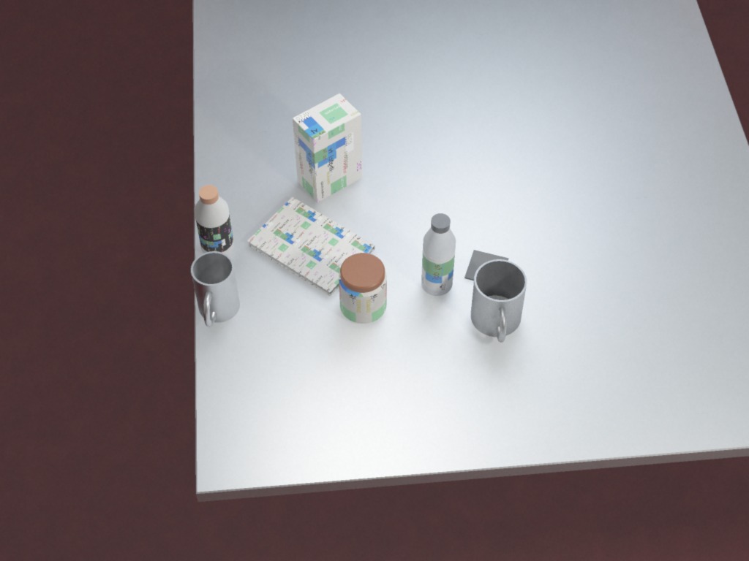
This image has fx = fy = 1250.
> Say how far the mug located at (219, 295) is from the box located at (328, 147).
0.31 m
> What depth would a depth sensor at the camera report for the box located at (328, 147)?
2.05 m
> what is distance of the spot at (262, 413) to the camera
1.90 m
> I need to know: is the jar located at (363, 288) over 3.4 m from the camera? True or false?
false
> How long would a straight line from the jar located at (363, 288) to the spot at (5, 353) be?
1.47 m
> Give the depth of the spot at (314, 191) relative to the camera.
2.13 m
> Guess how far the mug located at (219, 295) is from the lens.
1.94 m
